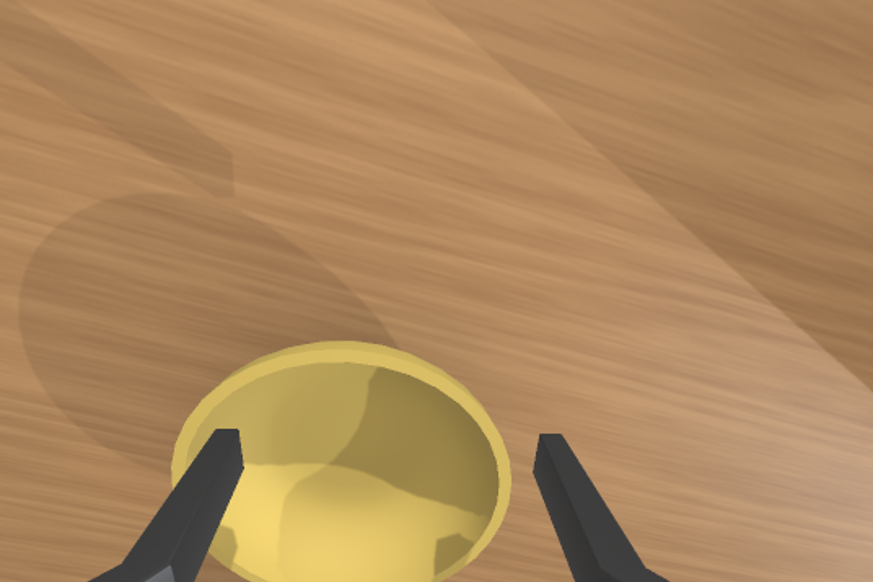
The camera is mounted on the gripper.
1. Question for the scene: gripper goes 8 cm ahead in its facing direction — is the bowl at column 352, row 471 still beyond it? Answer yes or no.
No.
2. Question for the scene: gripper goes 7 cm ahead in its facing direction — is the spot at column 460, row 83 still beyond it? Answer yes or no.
No.
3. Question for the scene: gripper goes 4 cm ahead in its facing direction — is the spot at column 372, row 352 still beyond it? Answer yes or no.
No.
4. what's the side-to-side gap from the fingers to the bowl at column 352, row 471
1.2 cm to the left.
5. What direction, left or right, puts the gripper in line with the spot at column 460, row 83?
Right.
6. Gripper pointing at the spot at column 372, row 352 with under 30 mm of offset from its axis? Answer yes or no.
Yes.
